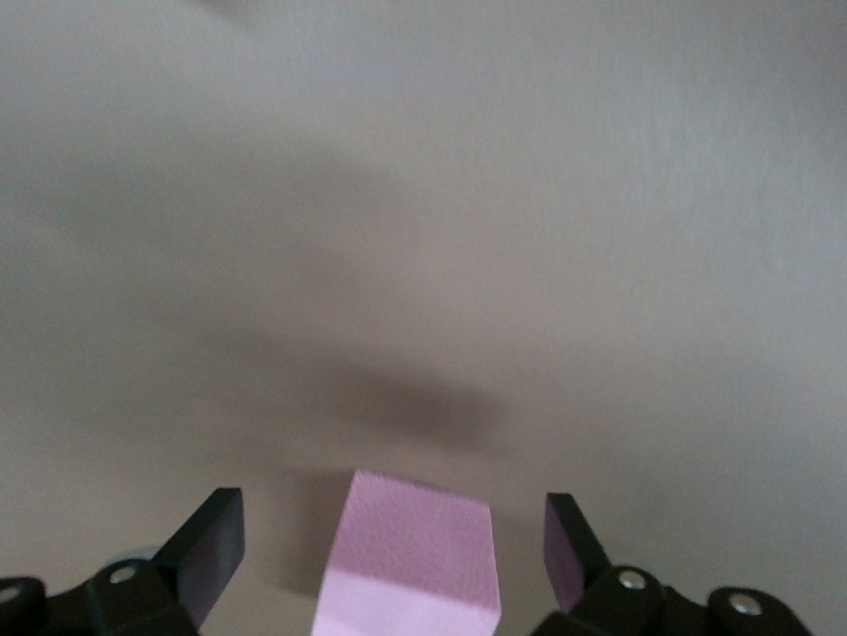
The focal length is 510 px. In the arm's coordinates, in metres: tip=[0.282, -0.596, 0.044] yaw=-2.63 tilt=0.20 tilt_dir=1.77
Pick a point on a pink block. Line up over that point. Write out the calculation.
Pink block: at (412, 554)
Spot straight below the gripper: (410, 438)
Gap right in the image ≈ 0.004 m
Gap up in the image ≈ -0.022 m
Image right, in the arm's axes = (cos(yaw), sin(yaw)) = (cos(-2.63), sin(-2.63)) = (-0.872, -0.490)
Image up, in the arm's axes = (-sin(yaw), cos(yaw)) = (0.490, -0.872)
Move = gap right × image right + gap up × image up = 0.004 × (-0.872, -0.490) + (-0.022) × (0.490, -0.872) = (-0.014, 0.017) m
New position = tip + move = (0.282, -0.596) + (-0.014, 0.017) = (0.268, -0.579) m
Distance to move = √((-0.014)² + 0.017²) = 0.022 m
Lined up already (within 0.02 m)? 0.022 ≥ 0.02, so no
